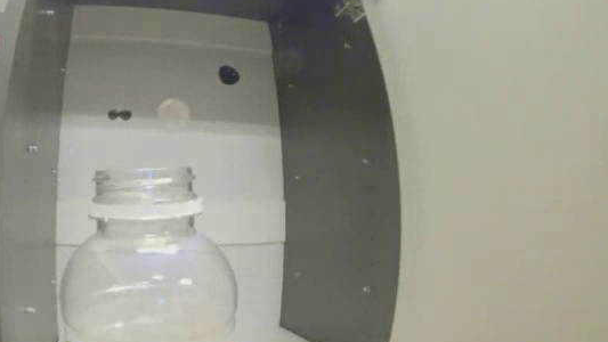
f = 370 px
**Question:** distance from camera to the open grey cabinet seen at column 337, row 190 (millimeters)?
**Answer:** 499 mm from the camera.

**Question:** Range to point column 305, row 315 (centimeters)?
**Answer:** 52.9 cm, roughly.

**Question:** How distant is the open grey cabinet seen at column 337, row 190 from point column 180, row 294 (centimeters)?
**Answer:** Best guess: 40.8 cm.

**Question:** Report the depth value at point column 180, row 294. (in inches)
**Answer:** Estimated at 3.9 in.

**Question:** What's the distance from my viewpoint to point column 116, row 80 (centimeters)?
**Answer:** Close to 50.4 cm.

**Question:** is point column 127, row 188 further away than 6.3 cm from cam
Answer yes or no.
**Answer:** yes

